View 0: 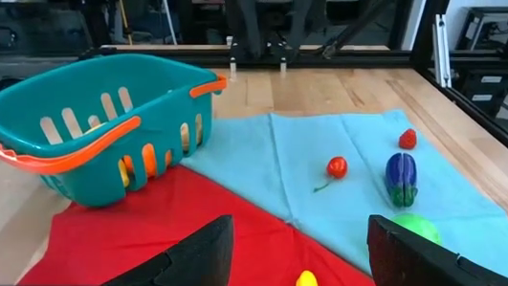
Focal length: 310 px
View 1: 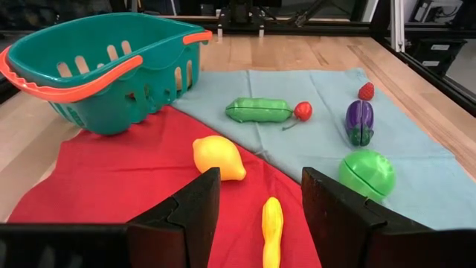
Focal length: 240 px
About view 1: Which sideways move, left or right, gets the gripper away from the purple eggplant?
left

